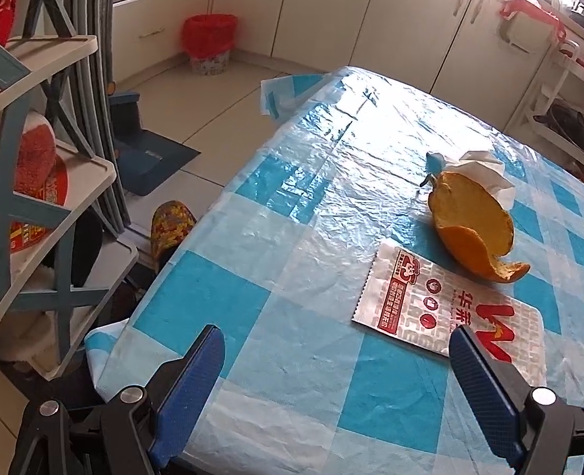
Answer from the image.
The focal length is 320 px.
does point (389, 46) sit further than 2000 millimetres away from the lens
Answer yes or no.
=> no
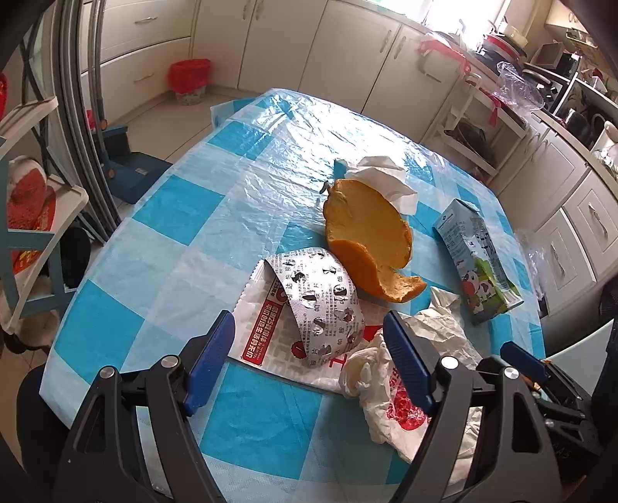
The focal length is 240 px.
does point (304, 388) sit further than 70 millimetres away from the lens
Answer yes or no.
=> yes
